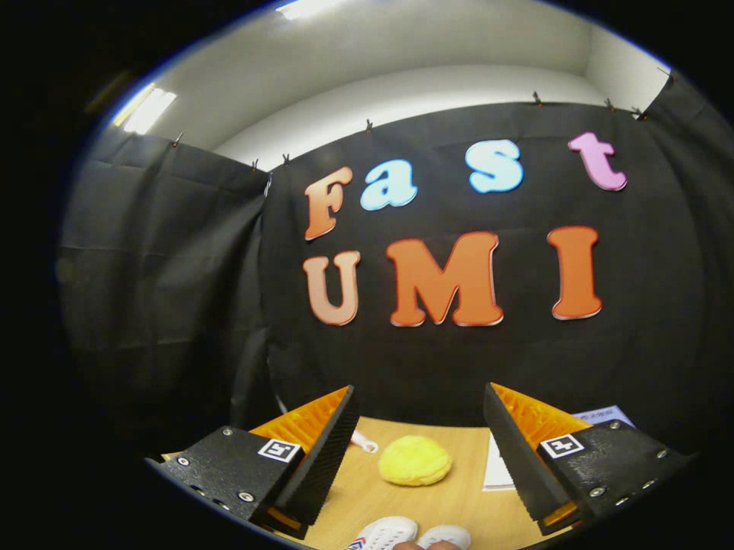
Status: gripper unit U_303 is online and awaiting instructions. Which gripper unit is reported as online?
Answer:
The gripper unit reported as online is U_303.
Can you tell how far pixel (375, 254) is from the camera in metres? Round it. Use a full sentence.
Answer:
In this image, the depth of pixel (375, 254) is roughly 0.92 m.
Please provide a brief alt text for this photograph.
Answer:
A fisheye view shows a two-jawed gripper above a wooden tabletop, facing a dark curtain decorated with colorful lettering.
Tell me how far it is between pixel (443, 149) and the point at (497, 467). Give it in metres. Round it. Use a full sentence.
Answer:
The vector from pixel (443, 149) to the point at (497, 467) has a length of 1.15 m.
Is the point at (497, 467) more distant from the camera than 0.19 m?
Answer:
yes
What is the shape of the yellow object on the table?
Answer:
The yellow object has a rounded, roughly oval shape.
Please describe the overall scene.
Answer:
The image is a wide, circular fisheye view of an indoor area enclosed by black curtains, on which large colored letters are mounted. In the foreground, two dark gripper jaws with orange inner parts and square printed markers extend over a wooden surface. A fuzzy yellow item, white footwear and some other items lie on or near that surface.
